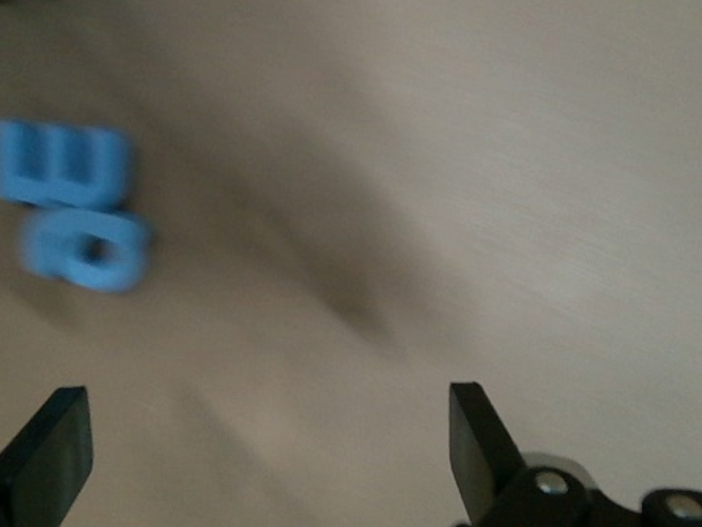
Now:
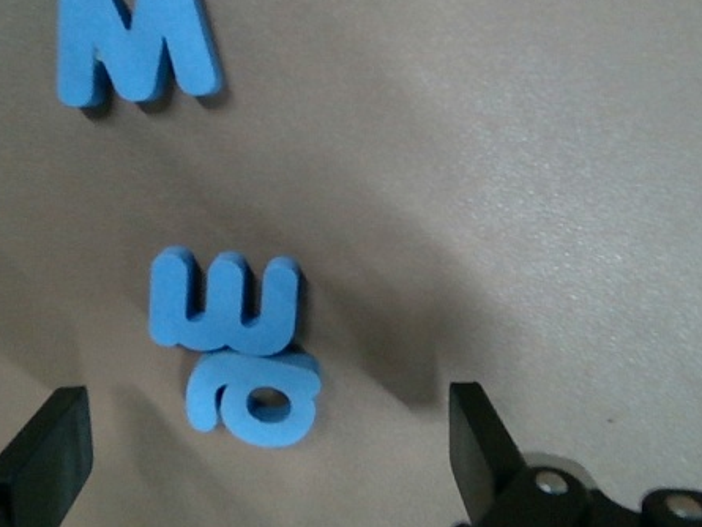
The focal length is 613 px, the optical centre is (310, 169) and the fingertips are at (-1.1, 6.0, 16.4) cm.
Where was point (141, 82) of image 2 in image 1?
out of view
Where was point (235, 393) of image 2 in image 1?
[64, 241]
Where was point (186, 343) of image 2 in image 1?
[20, 196]
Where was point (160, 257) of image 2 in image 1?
out of view
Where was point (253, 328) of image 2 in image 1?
[79, 183]
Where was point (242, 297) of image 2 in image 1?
[69, 156]
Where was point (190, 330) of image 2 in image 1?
[22, 185]
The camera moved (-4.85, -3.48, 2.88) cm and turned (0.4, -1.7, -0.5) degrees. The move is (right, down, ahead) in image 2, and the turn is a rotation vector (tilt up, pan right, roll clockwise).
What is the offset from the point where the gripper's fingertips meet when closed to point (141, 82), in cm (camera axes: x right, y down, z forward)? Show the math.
Same point in image 1: out of view, so can't triangulate
Depth by eye ≈ 14.4 cm
Right of the camera = (x - centre x) * depth / focal length = (141 - 310) * 14.4 / 613 = -4.0 cm
Down from the camera = (y - centre y) * depth / focal length = (82 - 169) * 14.4 / 613 = -2.0 cm
From the fingertips = (right, down, depth) - fingertips = (-4.0, -2.0, 14.4) - (-1.1, 6.0, 16.4) = (-2.9, -8.0, -2.0) cm
Between the fingers? no
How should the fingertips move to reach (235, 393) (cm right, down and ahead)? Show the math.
Same point in image 1: (64, 241)
Lens distortion: small
Corrected for the turn = (64, 241) rotated by (-0.4, 1.7, 0.5) degrees = (84, 242)
Parallax in x = 84 - 235 = -151 px
Pixels from centre = 84 - 310 = -226 px
Depth = (focal length * move right - pixels from centre * move ahead) / parallax = (613 * (-4.85) - (-226) * 2.88) / (-151) = (-2973.05 - (-650.88)) / (-151) = -2322.17 / (-151) = 15.4 cm
Right of the camera = (x - centre x) * depth / focal length = (235 - 310) * 15.4 / 613 = -1.9 cm
Down from the camera = (y - centre y) * depth / focal length = (393 - 169) * 15.4 / 613 = 5.6 cm
From the fingertips = (right, down, depth) - fingertips = (-1.9, 5.6, 15.4) - (-1.1, 6.0, 16.4) = (-0.8, -0.4, -1.0) cm
Between the fingers? yes
